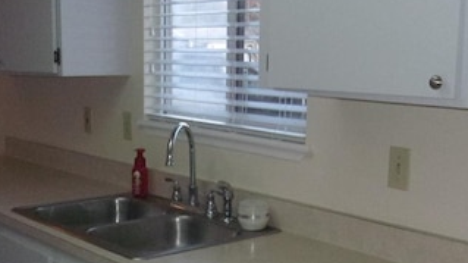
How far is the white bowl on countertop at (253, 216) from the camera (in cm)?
222.5
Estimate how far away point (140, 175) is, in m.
2.758
